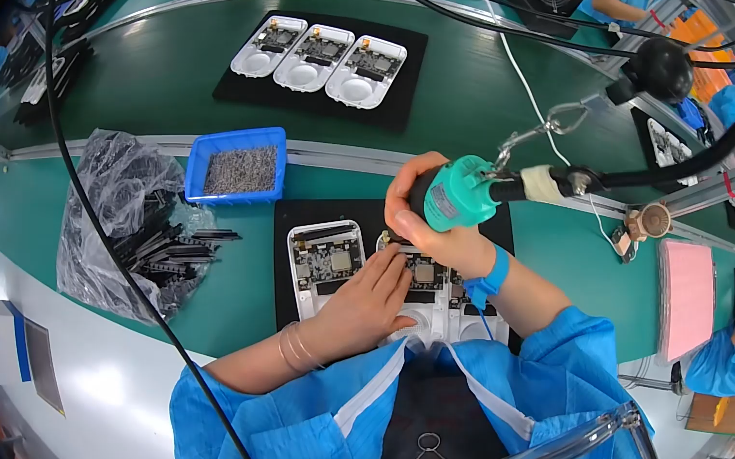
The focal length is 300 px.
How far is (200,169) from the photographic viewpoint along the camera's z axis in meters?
0.385

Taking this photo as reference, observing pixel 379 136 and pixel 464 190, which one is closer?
pixel 464 190

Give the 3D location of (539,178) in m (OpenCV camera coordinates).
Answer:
(0.079, -0.025, 0.121)

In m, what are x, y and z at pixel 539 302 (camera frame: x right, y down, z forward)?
(0.189, 0.082, 0.284)

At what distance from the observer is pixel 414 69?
46.8cm

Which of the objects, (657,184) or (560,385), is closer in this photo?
(560,385)

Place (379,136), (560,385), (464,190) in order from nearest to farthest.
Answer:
1. (464,190)
2. (560,385)
3. (379,136)

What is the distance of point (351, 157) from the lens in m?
0.427

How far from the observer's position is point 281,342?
303 millimetres

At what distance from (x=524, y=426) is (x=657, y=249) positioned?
1.993ft

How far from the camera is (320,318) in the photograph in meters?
0.318

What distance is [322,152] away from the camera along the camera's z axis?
1.443ft

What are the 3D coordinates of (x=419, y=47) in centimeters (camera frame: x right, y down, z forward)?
(9.0, -34.9, 48.6)

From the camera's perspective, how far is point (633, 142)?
1.588ft

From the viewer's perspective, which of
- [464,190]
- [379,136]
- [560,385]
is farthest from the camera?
[379,136]

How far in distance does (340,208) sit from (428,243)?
0.207 meters

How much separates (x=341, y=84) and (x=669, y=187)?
862 millimetres

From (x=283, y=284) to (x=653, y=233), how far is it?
0.656 metres

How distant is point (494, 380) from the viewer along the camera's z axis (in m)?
0.229

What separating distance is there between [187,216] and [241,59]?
29.2 centimetres

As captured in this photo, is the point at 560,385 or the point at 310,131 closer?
the point at 560,385

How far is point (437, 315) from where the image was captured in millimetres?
369

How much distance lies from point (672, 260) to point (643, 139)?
318 millimetres
